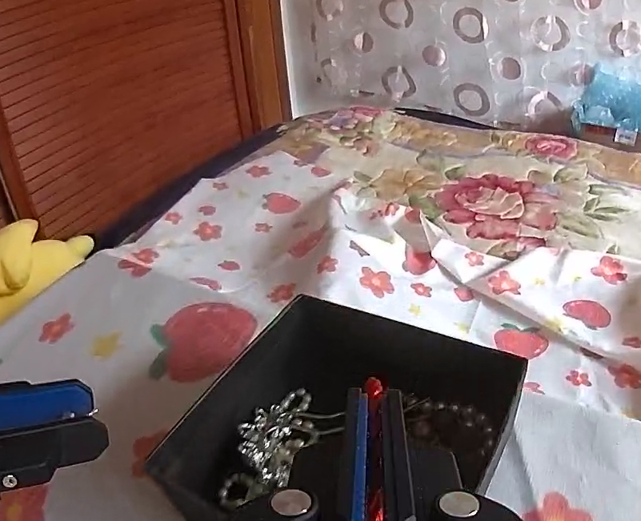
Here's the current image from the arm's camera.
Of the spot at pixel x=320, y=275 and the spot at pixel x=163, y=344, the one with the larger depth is the spot at pixel x=320, y=275.
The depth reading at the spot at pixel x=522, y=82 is 1.77 m.
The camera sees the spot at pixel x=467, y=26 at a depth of 1.76 m.
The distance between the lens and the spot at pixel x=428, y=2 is 1.78 m.
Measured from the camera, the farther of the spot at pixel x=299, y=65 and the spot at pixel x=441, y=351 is the spot at pixel x=299, y=65.
